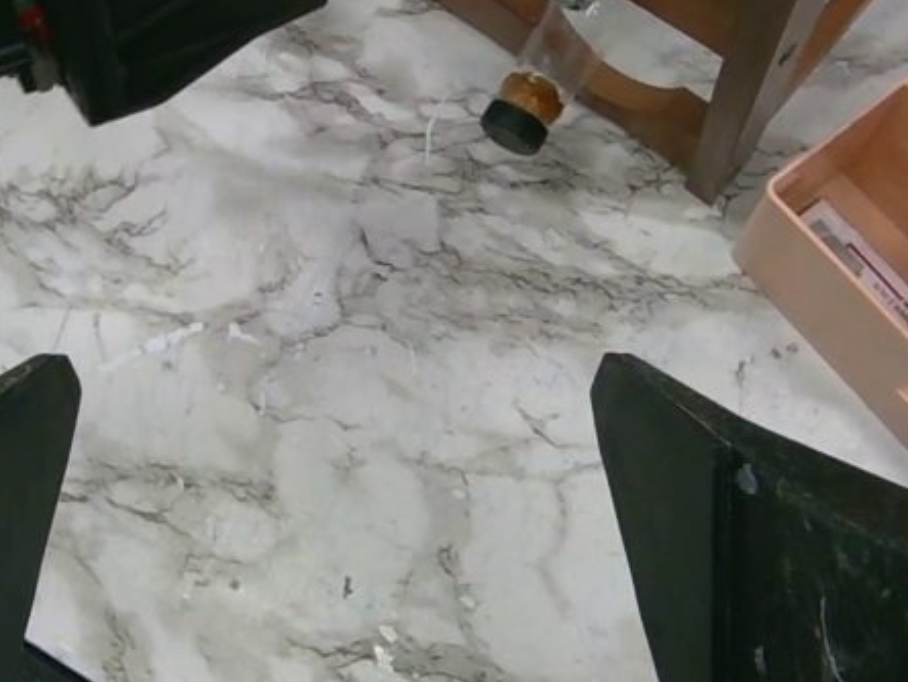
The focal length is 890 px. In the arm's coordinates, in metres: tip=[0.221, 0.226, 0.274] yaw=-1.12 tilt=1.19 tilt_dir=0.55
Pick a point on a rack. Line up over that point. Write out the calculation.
Rack: at (749, 1)
Spot straight below the gripper: (498, 480)
Gap right in the image: about 0.094 m
Gap up in the image: about 0.118 m
Image right, in the arm's axes = (cos(yaw), sin(yaw)) = (cos(-1.12), sin(-1.12)) = (0.436, -0.900)
Image up, in the arm's axes = (-sin(yaw), cos(yaw)) = (0.900, 0.436)
Move = gap right * image right + gap up * image up = 0.094 * (0.436, -0.900) + 0.118 * (0.900, 0.436) = (0.147, -0.033) m
Goal = tip + move = (0.221, 0.226) + (0.147, -0.033) = (0.368, 0.193) m
Length of the move = sqrt(0.147^2 + (-0.033)^2) = 0.151 m
Lined up to begin with (within 0.02 m)? 0.151 >= 0.02, so no
